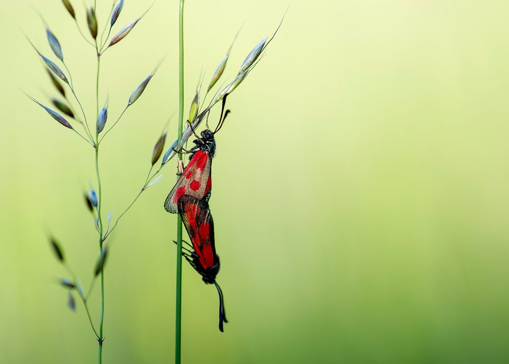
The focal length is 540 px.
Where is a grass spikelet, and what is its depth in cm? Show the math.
Position in the image: (52, 113)
Opposite edges: (23, 92), (72, 128)
Size in pixels = sqrt((72 - 23)^2 + (128 - 92)^2) = 61 px
Actual size ≈ 1.0 cm
Depth = focal length * actual size / size in pixels = 540 * 1.0 / 61 = 8.9 cm
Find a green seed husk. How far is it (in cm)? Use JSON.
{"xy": [218, 72], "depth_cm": 9.2}
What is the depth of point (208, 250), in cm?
9.6
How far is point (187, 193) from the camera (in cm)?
9.2
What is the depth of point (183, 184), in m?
0.093
